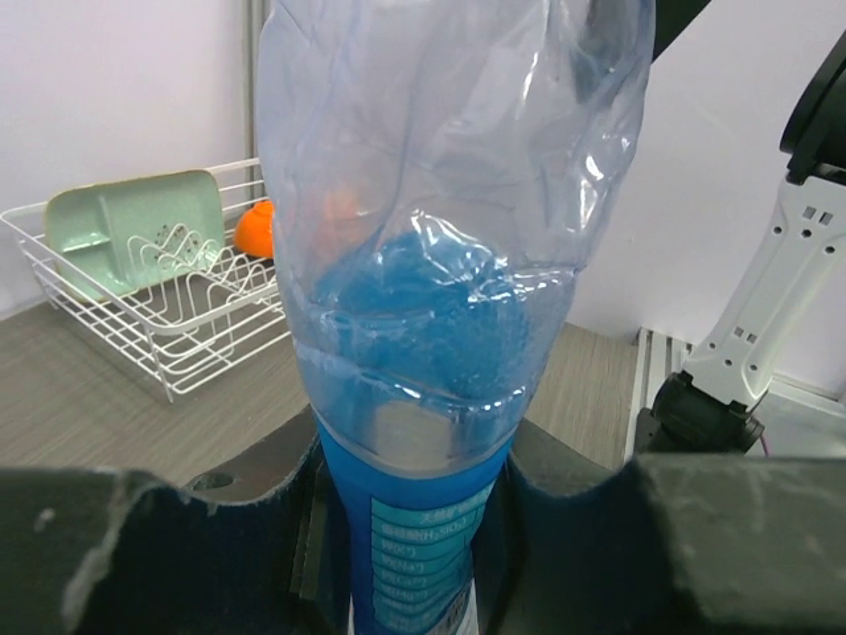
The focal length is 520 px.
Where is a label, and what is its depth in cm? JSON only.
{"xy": [421, 554], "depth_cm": 8.6}
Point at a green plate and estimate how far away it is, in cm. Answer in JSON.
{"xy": [172, 211], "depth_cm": 66.7}
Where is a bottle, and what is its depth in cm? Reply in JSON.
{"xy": [447, 142], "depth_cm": 7.7}
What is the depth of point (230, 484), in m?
0.07
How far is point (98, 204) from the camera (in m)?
0.59
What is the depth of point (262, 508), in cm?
6.0
